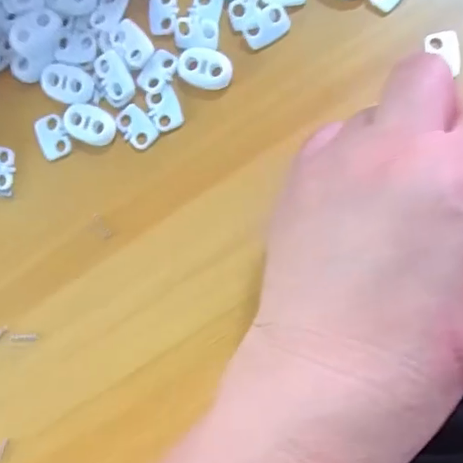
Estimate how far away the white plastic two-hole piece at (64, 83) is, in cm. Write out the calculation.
Opposite edges: (39, 83), (94, 83)
Actual size ≈ 2.3 cm
Size in the image = 94 - 39 = 55 px
Focal length ≈ 500 px
Depth = focal length · actual size / size in the image = 500 · 2.3 / 55 = 20.9 cm
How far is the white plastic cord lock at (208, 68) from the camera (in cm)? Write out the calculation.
Opposite edges: (175, 68), (232, 68)
Actual size ≈ 2.3 cm
Size in the image = 232 - 175 = 57 px
Depth = focal length · actual size / size in the image = 500 · 2.3 / 57 = 20.2 cm
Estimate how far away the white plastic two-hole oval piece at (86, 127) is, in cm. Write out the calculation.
Opposite edges: (63, 125), (116, 125)
Actual size ≈ 2.2 cm
Size in the image = 116 - 63 = 53 px
Depth = focal length · actual size / size in the image = 500 · 2.2 / 53 = 20.8 cm
